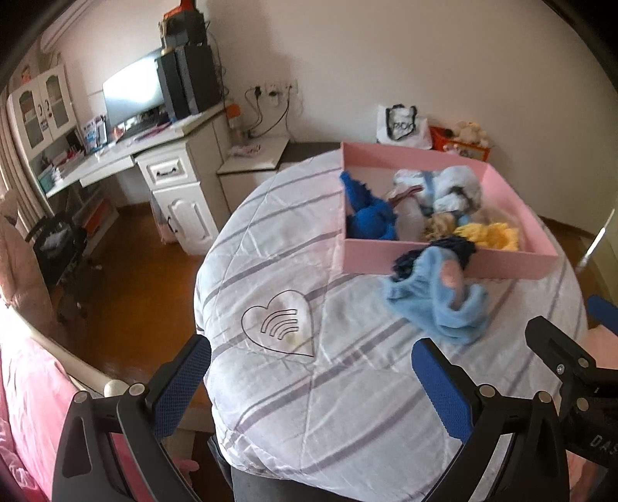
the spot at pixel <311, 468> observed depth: 13.6 cm
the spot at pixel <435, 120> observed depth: 104.9 cm
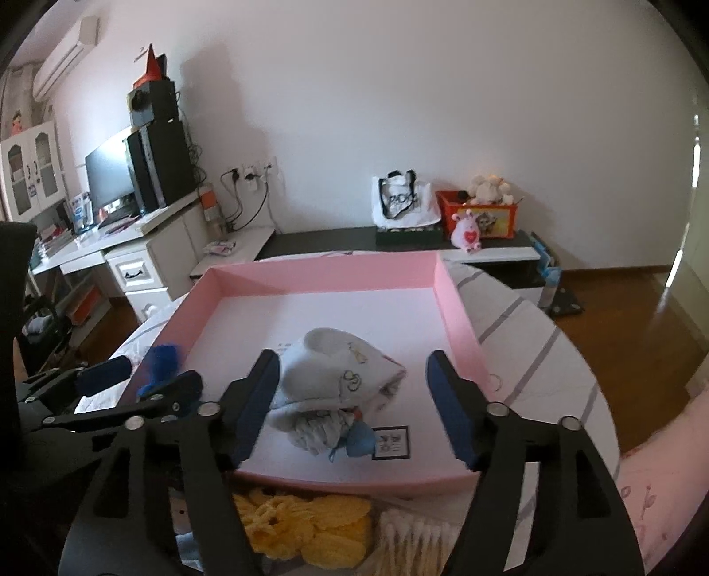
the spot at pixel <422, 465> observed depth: 15.3 cm
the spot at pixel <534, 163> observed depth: 109.1 cm
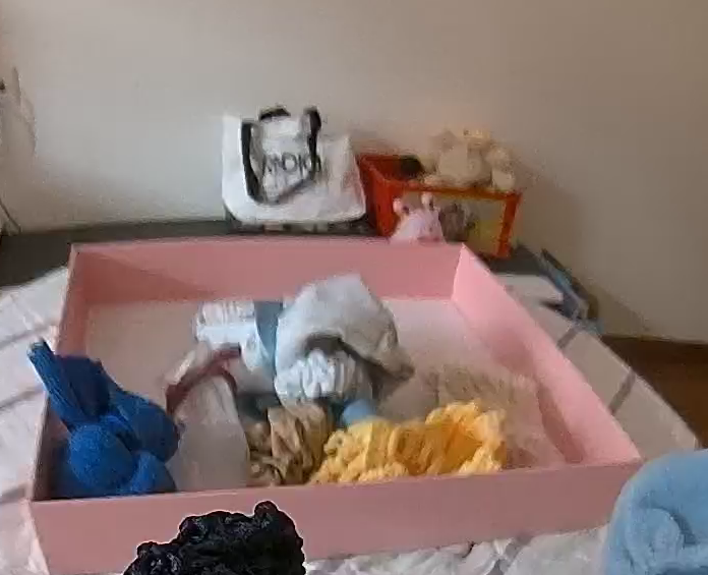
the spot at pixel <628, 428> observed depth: 39.6 cm
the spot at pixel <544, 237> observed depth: 177.6 cm
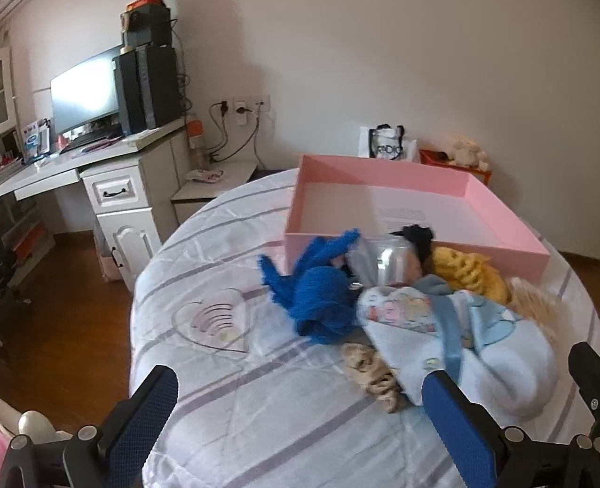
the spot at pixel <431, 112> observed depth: 129.3 cm
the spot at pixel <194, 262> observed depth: 24.2 cm
